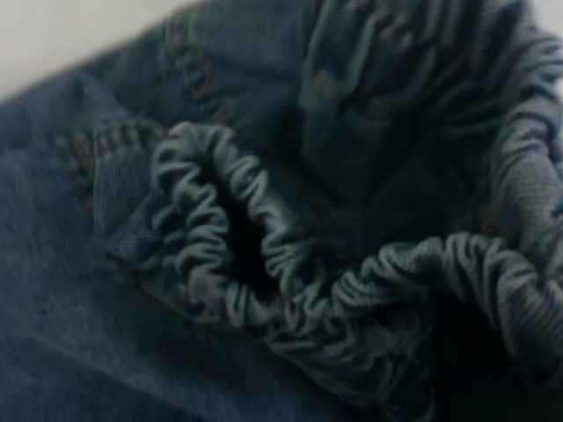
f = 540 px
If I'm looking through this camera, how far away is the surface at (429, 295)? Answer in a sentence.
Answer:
The surface at (429, 295) is at a depth of 11.2 cm.
